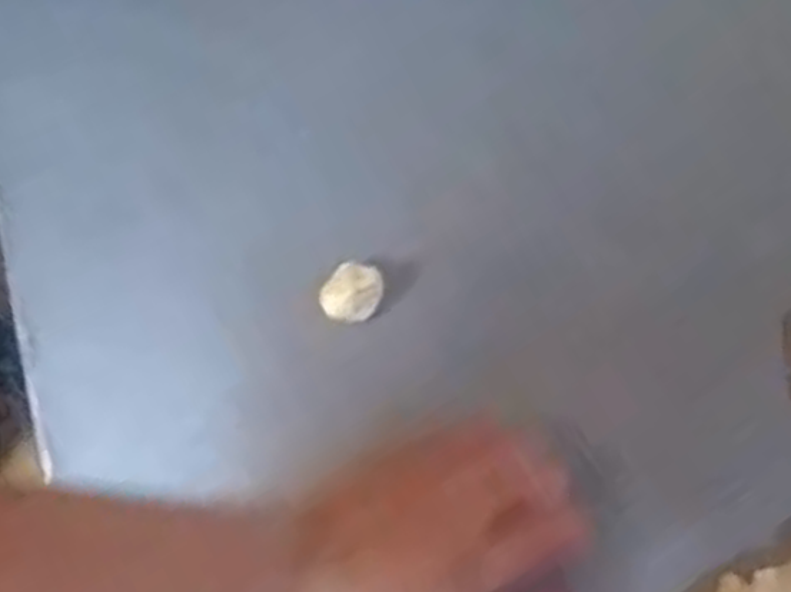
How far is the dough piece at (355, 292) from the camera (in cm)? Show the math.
Edge pixels: (318, 292), (384, 292)
Real size ≈ 3.6 cm
Apparent size = 384 − 318 = 66 px
Focal length ≈ 1110 px
Distance from the camera = focal length × real size / apparent size = 1110 × 3.6 / 66 = 60.5 cm
